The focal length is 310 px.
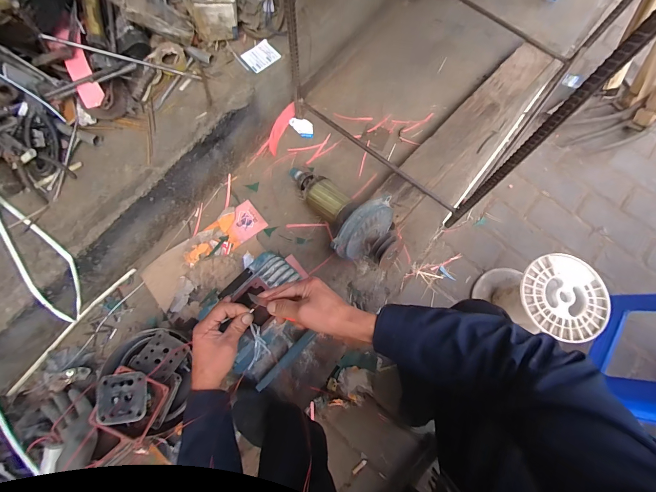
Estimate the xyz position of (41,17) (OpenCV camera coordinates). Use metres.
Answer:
(-0.532, -0.425, 0.572)

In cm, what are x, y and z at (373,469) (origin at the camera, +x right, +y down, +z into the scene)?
(11.9, 59.0, 81.4)

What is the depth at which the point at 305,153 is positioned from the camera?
0.863 m

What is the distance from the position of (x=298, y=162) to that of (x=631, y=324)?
3.700ft

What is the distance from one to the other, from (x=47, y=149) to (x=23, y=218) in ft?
0.501

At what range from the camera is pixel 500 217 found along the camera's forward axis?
1.027 m

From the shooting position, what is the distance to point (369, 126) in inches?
35.18

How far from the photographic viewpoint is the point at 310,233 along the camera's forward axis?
31.43 inches

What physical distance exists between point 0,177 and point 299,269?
2.122 ft

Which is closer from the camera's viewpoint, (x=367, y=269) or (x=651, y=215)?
(x=367, y=269)

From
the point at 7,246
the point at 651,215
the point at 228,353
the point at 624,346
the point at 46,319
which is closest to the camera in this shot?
the point at 228,353

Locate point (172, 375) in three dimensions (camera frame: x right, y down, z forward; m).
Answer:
(-0.315, 0.262, 0.624)

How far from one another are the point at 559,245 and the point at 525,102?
0.468 m

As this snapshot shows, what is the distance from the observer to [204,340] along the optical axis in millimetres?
463

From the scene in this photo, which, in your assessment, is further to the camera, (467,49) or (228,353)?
(467,49)

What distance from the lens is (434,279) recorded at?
959 millimetres

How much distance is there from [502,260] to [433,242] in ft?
0.815

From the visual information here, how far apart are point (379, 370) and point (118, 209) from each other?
0.753 meters

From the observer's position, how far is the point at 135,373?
23.72 inches

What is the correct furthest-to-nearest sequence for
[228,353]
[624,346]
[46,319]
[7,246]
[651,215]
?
[651,215], [624,346], [46,319], [7,246], [228,353]

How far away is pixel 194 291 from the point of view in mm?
751

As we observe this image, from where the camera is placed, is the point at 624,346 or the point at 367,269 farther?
the point at 624,346

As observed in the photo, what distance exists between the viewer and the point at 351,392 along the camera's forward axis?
86.3 cm
